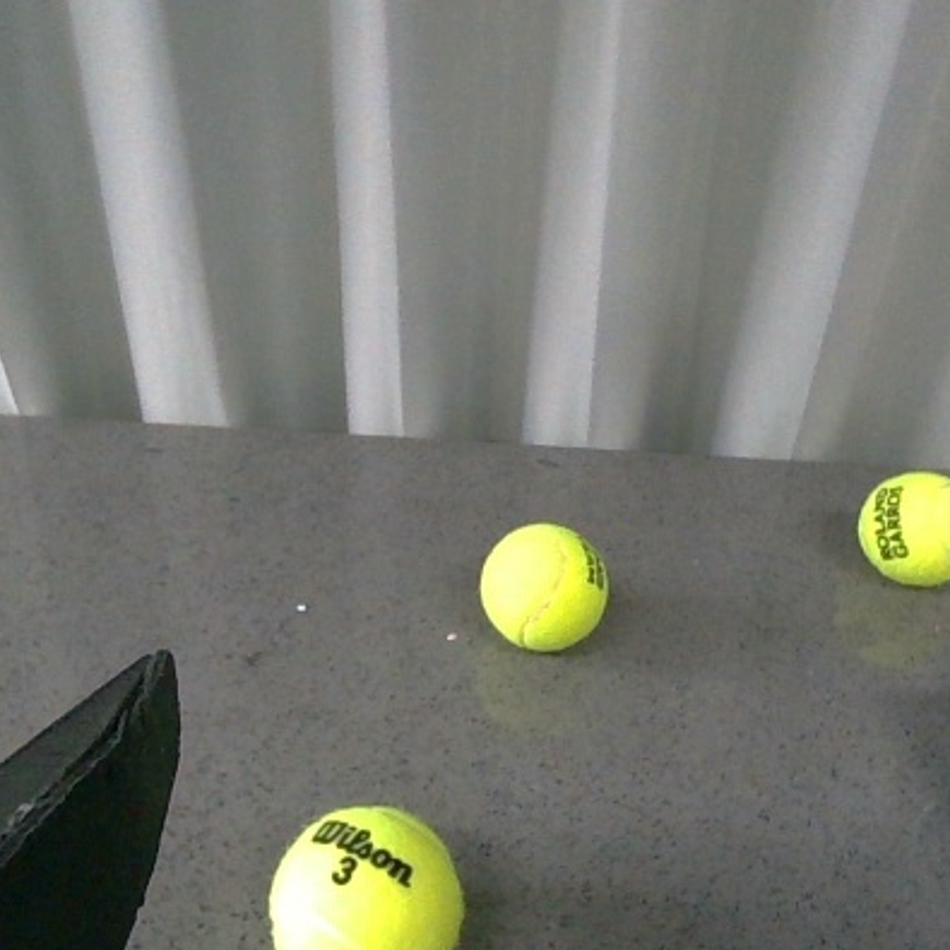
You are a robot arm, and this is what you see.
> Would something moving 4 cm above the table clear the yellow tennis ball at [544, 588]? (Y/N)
N
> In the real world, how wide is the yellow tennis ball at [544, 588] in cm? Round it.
approximately 7 cm
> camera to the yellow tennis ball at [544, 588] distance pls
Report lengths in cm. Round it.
approximately 49 cm
